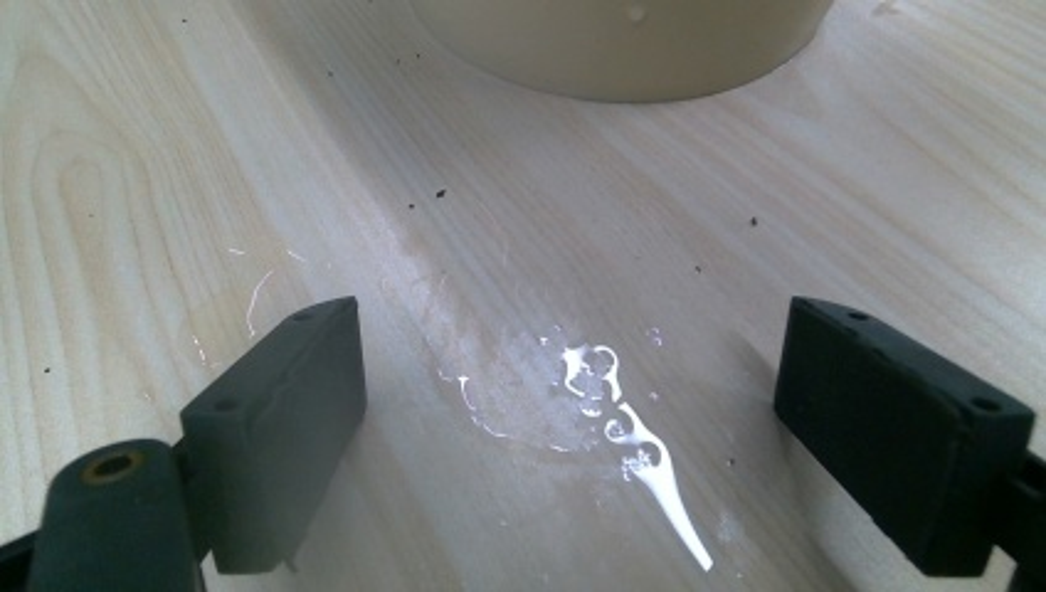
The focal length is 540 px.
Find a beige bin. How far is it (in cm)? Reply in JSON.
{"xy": [605, 50], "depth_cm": 12.9}
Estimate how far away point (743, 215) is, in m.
0.12
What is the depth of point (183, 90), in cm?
14.7
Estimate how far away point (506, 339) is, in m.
0.11
